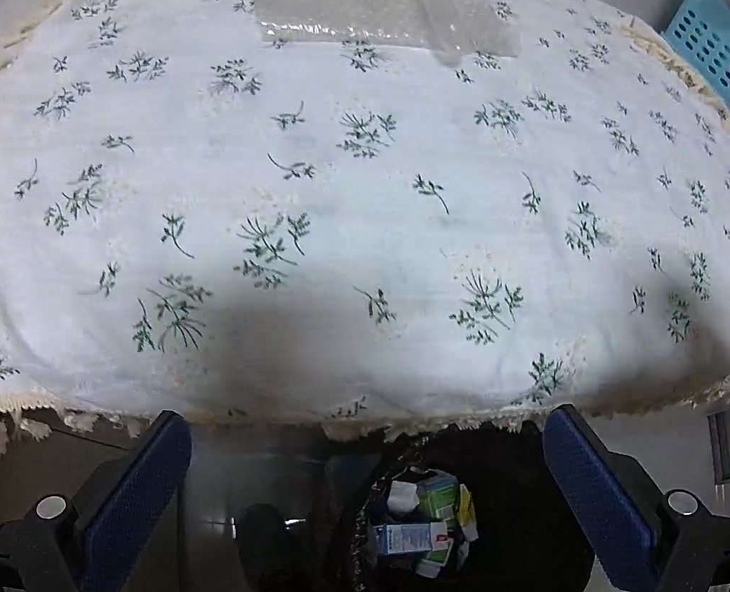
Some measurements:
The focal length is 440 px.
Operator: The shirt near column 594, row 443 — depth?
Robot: not found
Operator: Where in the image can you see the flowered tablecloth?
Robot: column 370, row 184
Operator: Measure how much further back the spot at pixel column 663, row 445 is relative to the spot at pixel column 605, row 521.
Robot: 41.3in
